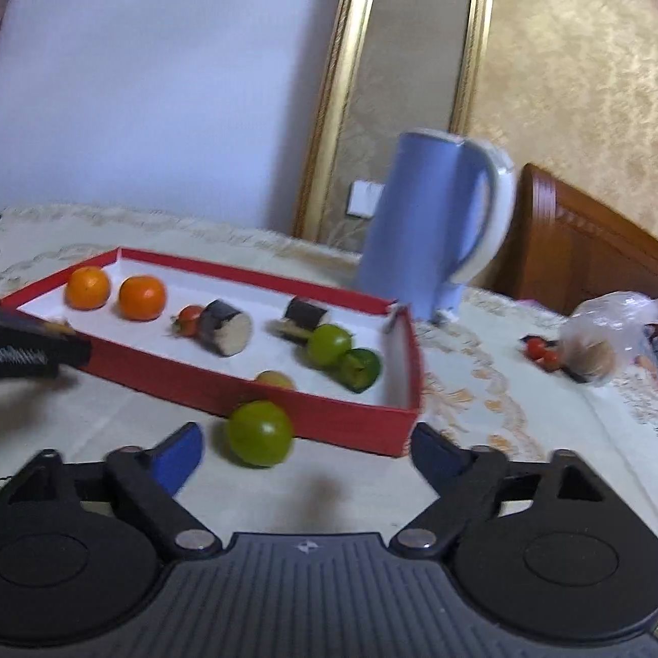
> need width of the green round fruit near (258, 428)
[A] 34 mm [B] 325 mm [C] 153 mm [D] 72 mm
[A]
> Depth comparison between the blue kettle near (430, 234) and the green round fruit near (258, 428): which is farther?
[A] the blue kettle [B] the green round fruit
[A]
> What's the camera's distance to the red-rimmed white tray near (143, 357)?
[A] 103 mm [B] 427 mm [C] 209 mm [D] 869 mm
[C]
